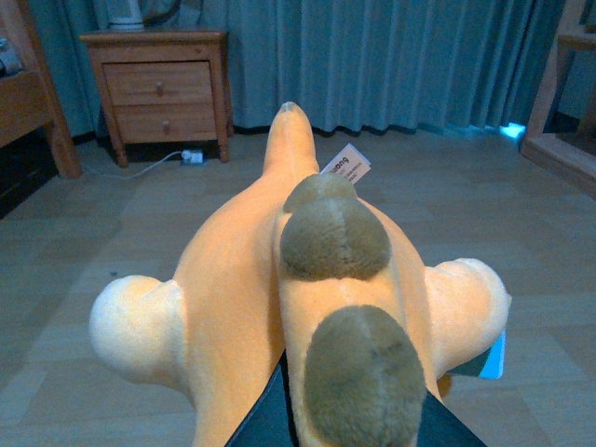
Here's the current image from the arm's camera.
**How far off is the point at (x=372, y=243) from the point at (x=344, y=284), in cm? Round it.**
1 cm

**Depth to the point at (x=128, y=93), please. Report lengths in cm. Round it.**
136 cm

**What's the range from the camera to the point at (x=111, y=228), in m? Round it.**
1.11 m

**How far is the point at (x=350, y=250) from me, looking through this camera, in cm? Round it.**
7 cm

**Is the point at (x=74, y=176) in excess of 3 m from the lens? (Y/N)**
N

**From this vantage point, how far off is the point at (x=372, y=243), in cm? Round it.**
7 cm

